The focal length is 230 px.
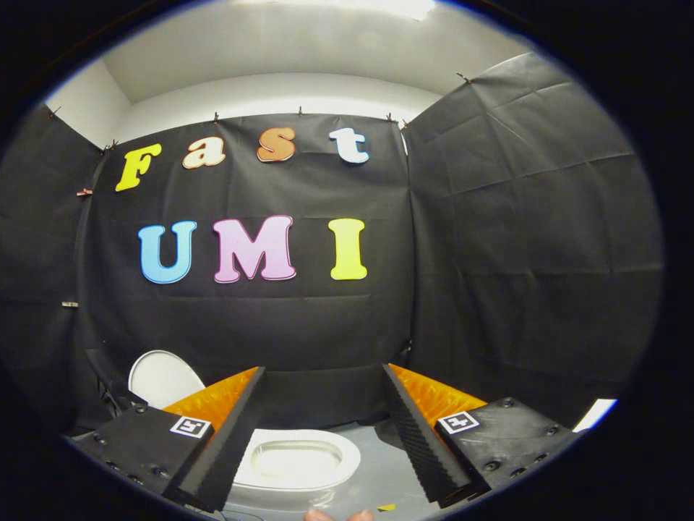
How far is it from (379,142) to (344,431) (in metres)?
1.970

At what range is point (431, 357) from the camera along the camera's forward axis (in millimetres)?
969

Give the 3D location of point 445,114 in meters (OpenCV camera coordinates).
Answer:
(0.531, -0.851, 0.875)

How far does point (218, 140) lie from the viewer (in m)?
0.983

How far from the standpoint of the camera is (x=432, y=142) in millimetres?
991

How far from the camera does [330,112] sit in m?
1.184

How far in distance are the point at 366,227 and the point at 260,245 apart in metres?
0.500

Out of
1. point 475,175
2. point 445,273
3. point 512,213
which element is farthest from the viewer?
point 445,273

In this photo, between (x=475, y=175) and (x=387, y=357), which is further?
(x=387, y=357)

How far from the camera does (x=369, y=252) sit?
1.082 meters

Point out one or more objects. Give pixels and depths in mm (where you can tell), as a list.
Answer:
- grey floor (381, 471)
- white wall (290, 93): 1176 mm
- pale ceiling (290, 43)
- small yellow scrap (386, 507)
- reddish clip (83, 192)

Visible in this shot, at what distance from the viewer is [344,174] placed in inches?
43.62

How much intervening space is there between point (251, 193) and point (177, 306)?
716 millimetres

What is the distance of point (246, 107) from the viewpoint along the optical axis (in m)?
1.079

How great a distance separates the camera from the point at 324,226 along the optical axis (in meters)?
1.053

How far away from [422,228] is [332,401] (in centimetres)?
110.0

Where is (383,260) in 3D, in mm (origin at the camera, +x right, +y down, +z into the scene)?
(173, -2, 1093)
